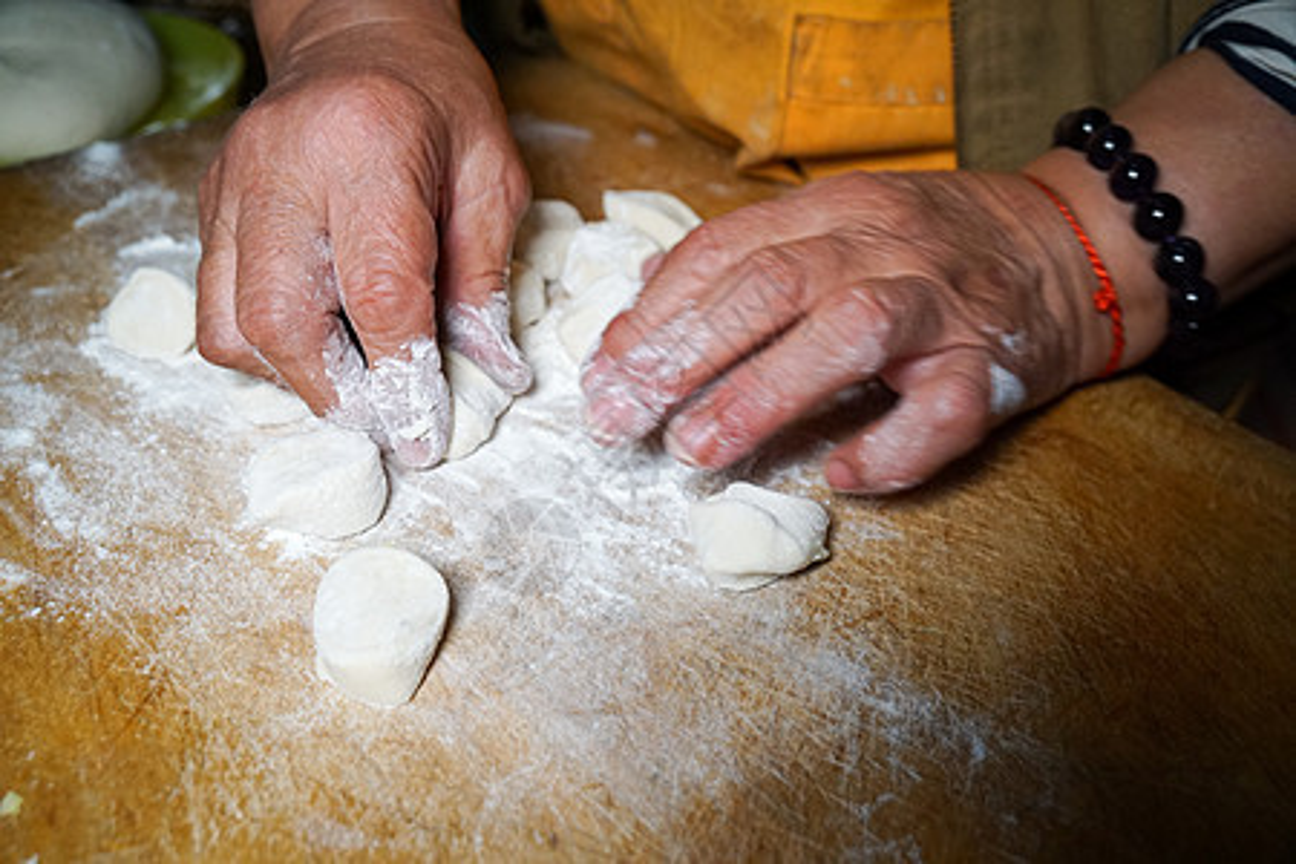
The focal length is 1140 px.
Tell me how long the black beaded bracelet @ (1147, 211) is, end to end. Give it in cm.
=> About 6.8 cm.
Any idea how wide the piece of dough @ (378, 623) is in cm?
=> About 2.9 cm.
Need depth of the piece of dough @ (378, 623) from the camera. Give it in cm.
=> About 26.0 cm.
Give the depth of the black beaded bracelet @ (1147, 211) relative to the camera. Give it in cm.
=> About 32.2 cm.
